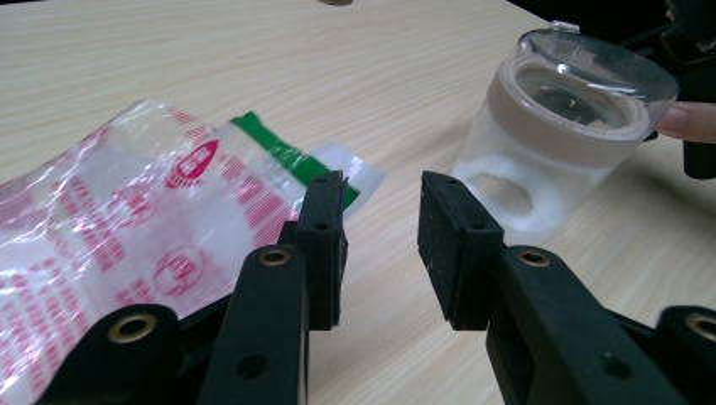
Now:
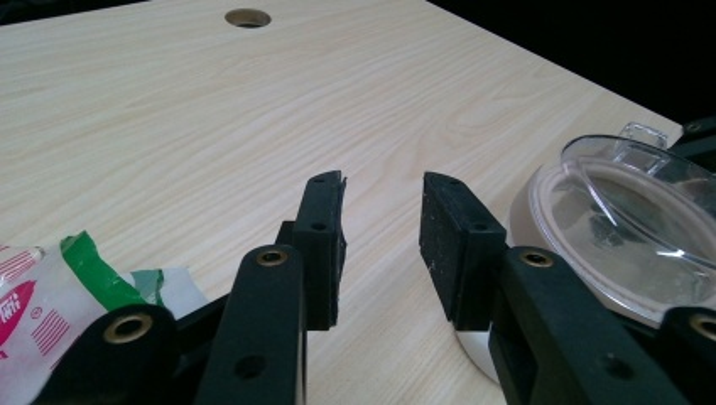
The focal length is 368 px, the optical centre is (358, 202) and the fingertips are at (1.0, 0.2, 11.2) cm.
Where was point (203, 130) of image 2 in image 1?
[299, 81]
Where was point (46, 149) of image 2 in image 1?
[179, 83]
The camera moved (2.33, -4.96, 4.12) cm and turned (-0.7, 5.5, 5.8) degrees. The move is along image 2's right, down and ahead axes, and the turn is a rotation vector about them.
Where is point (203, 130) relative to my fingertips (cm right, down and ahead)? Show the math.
In image 1: (299, 81)
Lens distortion: small
Corrected for the turn = (299, 81) rotated by (0.7, -5.5, -5.8) degrees = (249, 82)
Shift in y = 82 - 130 = -48 px
Pixels from centre = 82 - 202 = -120 px
Depth = (focal length * move down - pixels from centre * move ahead) / shift = (368 * (-4.96) - (-120) * 4.12) / (-48) = (-1825.28 - (-494.4)) / (-48) = -1330.88 / (-48) = 27.7 cm
Right of the camera = (x - centre x) * depth / focal length = (203 - 358) * 27.7 / 368 = -11.7 cm
Down from the camera = (y - centre y) * depth / focal length = (130 - 202) * 27.7 / 368 = -5.4 cm
Offset = (right, down, depth) - fingertips = (-11.7, -5.4, 27.7) - (1.0, 0.2, 11.2) = (-12.7, -5.6, 16.5) cm
Between the fingers? no
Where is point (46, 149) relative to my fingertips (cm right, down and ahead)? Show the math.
In image 1: (179, 83)
Lens distortion: small
Corrected for the turn = (179, 83) rotated by (0.7, -5.5, -5.8) degrees = (120, 93)
Shift in x = 120 - 46 = 74 px
Pixels from centre = 120 - 358 = -238 px
Depth = (focal length * move right - pixels from centre * move ahead) / shift = (368 * 2.33 - (-238) * 4.12) / 74 = (857.44 - (-980.56)) / 74 = 1838 / 74 = 24.8 cm
Right of the camera ≈ -21.3 cm
Down from the camera ≈ -3.7 cm
Offset = (right, down, depth) - fingertips = (-21.3, -3.7, 24.8) - (1.0, 0.2, 11.2) = (-22.3, -3.9, 13.6) cm
Between the fingers? no
